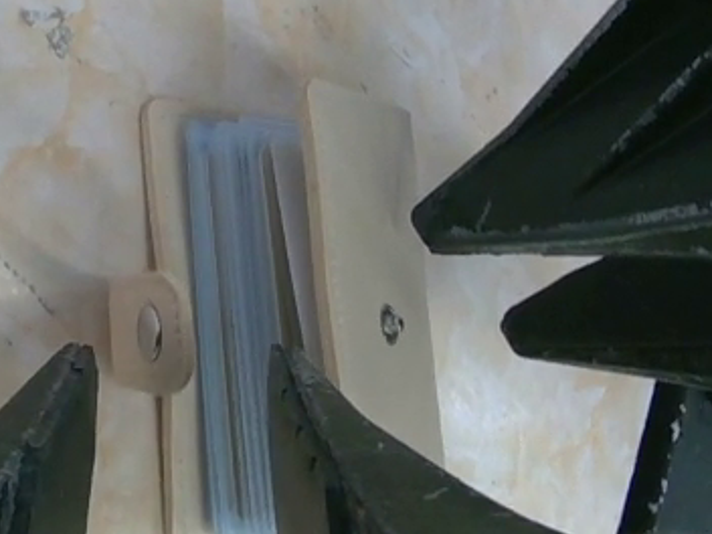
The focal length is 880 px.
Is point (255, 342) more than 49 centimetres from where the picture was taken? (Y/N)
N.
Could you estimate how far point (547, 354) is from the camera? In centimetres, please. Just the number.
23.4
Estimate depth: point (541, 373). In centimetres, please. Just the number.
31.4
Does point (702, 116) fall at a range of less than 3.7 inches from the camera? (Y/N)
N.
